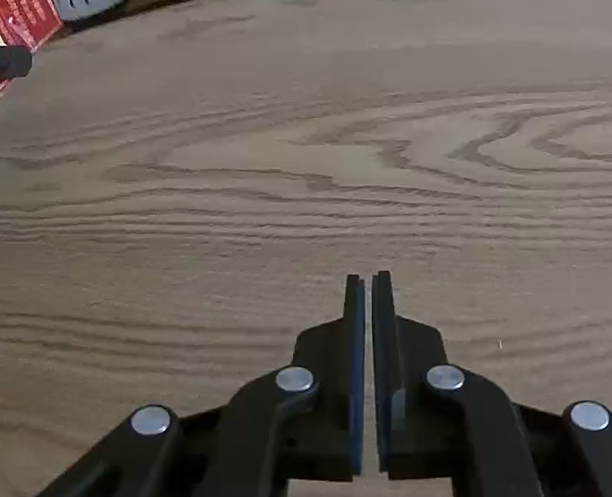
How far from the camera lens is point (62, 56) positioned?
1.217ft

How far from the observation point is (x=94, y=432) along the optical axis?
169 millimetres

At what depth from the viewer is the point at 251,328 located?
0.182 m

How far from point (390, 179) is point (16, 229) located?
229mm

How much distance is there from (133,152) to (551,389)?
24.8 cm

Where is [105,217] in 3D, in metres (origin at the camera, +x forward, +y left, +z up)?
(0.235, 0.111, 0.013)

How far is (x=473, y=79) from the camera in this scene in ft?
0.756

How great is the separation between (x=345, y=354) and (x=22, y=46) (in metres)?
0.256

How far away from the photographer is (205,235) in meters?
0.213

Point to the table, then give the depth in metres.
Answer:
(440, 153), 0.207 metres

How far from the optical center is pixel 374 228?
7.64 inches

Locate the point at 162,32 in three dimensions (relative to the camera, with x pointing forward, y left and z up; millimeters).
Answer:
(339, 125, 174)

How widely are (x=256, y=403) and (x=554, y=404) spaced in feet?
0.374

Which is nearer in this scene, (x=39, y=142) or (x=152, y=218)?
(x=152, y=218)

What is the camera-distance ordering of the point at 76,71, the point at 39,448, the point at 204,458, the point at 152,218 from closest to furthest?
1. the point at 204,458
2. the point at 39,448
3. the point at 152,218
4. the point at 76,71

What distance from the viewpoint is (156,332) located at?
19.0 centimetres

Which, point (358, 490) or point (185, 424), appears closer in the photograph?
point (185, 424)

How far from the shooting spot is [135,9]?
798 millimetres
